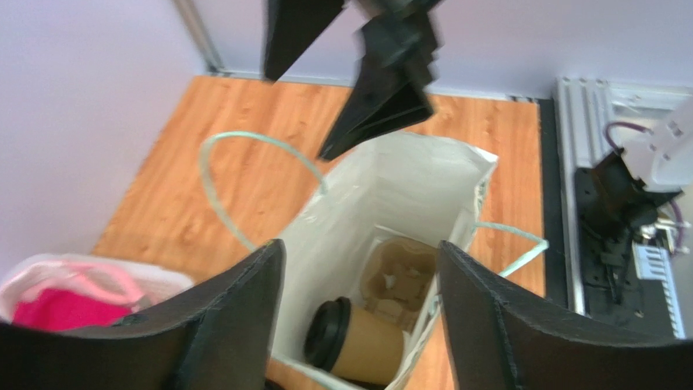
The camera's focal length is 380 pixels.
Q1. Estimate depth: the brown moulded cardboard tray at (x=402, y=278). A rough figure will do.
A1. Its depth is about 19 inches.

Q2. Order point (x=633, y=71) and the tan paper takeout coffee cup at (x=368, y=345) by distance to the camera: which is closest?
A2. That's the tan paper takeout coffee cup at (x=368, y=345).

Q3. Please tell me the depth of point (x=510, y=382) as seen from the camera. A rough figure will do.
A3. Its depth is about 3 inches.

Q4. Need depth of point (x=660, y=16) from the camera. A rough figure will do.
A4. It's roughly 23 inches from the lens.

